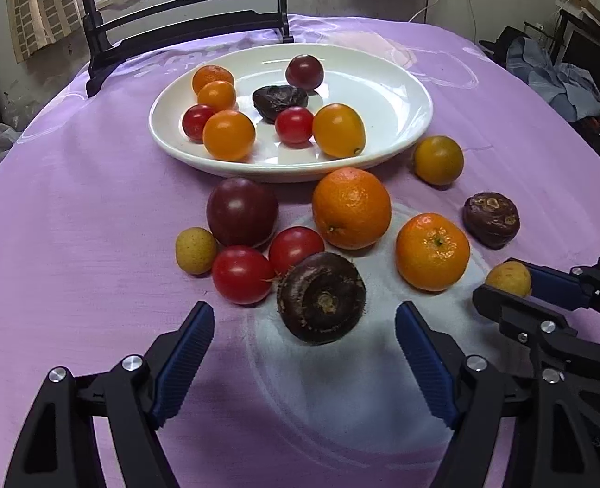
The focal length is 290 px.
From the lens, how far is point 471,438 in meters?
0.045

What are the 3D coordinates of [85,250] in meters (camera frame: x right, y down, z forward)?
(-0.154, 0.006, 0.163)

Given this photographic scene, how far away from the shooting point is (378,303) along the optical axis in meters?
0.147

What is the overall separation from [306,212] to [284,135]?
6.3cm

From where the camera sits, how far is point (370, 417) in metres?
0.112

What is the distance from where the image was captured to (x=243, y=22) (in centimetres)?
36.4

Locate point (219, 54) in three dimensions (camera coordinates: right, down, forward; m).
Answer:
(-0.122, -0.280, 0.344)

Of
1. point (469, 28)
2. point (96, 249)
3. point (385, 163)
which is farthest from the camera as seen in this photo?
point (469, 28)

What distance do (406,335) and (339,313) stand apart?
0.104ft

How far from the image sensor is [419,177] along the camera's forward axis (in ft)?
0.653

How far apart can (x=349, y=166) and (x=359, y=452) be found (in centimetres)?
14.9

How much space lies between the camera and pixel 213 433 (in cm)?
10.8

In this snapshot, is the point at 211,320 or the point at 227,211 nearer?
the point at 211,320

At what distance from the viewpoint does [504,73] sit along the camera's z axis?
35.6 centimetres

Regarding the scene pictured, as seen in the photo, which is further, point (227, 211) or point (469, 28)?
point (469, 28)

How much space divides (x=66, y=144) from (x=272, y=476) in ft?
1.212

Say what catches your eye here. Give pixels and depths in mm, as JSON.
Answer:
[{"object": "white plate", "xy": [396, 89], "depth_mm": 249}, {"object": "smaller orange", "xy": [432, 251], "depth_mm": 133}, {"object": "dark purple plum", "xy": [241, 212], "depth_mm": 144}, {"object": "large orange", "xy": [350, 208], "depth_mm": 140}, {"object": "dark brown fruit", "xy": [321, 297], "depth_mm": 121}]

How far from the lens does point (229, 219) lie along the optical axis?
0.144 m
